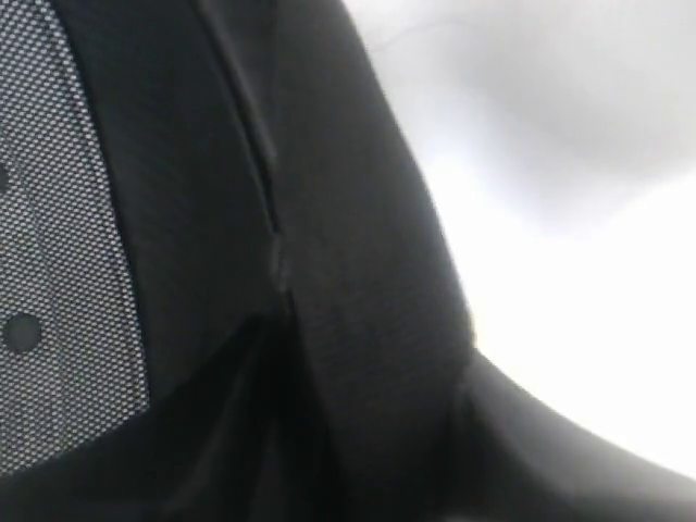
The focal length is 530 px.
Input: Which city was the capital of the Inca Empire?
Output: The capital of the Inca Empire was Cusco.
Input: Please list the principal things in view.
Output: Black bands of material, a dotted textured panel, a pale background
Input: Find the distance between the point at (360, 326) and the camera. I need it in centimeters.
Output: Approx. 10.2 cm.
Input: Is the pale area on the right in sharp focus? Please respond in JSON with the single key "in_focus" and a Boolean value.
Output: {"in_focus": false}
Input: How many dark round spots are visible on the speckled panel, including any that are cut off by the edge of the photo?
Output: Two dark round spots are visible, one of which is cut off by the edge.
